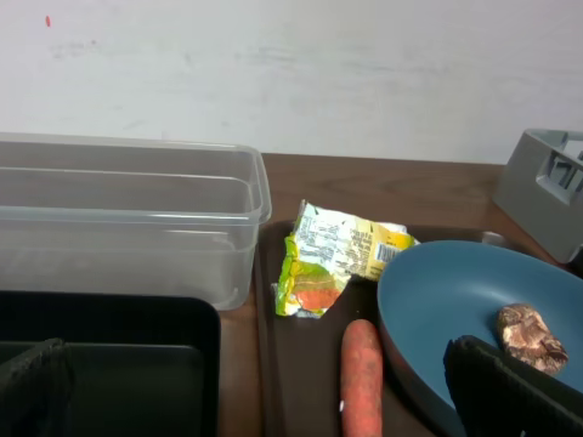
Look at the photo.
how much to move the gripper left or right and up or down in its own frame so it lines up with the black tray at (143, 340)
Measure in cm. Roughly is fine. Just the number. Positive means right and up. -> (-9, -13)
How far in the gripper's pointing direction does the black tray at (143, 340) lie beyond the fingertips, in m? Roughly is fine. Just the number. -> 0.15
